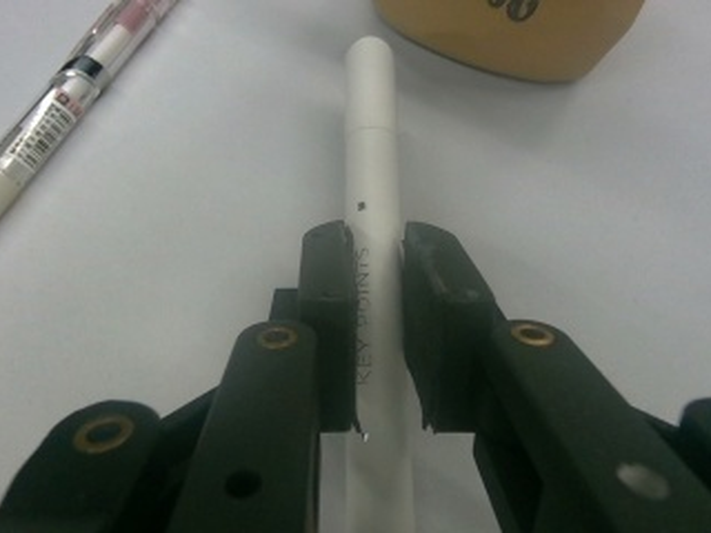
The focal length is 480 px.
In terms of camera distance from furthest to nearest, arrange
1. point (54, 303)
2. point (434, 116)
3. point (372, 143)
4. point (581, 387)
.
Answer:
point (434, 116) → point (54, 303) → point (372, 143) → point (581, 387)

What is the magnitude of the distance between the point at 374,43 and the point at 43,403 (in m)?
0.122

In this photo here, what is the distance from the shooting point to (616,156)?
140mm

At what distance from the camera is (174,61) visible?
0.151 m

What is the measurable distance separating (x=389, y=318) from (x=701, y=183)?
0.106 m

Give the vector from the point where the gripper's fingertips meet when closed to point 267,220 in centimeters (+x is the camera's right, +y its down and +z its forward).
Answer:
(-2.9, -1.9, 1.9)

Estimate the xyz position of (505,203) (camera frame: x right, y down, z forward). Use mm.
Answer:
(41, -17, 134)

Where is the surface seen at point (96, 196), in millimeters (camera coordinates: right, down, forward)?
(-73, -20, 134)

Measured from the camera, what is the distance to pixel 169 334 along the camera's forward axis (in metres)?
0.120

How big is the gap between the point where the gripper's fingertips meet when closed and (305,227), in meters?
0.031

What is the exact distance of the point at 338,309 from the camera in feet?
0.233

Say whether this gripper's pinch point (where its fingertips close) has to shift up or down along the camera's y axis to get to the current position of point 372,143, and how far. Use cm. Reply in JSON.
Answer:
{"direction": "up", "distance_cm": 3.2}

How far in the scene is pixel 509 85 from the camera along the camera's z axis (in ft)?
0.486

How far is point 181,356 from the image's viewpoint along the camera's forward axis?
118 millimetres

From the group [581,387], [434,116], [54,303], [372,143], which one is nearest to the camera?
[581,387]

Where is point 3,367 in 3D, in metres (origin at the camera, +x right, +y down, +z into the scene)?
(-0.087, 0.025, 0.116)

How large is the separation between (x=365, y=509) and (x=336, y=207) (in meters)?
0.078

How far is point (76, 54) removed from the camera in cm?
14.0

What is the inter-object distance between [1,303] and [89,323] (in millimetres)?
25

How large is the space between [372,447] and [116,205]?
9.8 cm

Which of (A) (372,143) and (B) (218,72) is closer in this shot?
(A) (372,143)

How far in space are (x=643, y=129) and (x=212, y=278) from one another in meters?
0.130

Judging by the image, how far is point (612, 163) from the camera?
0.456ft

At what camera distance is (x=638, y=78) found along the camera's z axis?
0.150m

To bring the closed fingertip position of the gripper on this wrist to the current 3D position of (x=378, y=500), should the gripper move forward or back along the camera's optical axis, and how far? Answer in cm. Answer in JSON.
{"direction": "back", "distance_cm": 3.2}

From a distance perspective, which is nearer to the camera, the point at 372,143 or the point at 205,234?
the point at 372,143

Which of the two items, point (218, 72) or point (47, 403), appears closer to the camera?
point (47, 403)
